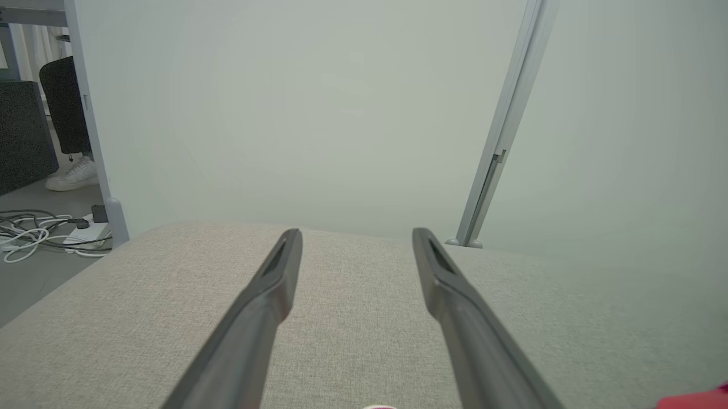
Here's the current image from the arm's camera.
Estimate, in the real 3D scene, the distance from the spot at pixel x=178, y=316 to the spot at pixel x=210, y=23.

around 0.633 metres

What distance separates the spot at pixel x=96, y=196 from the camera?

around 1.246 metres

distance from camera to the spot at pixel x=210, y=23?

around 0.586 metres

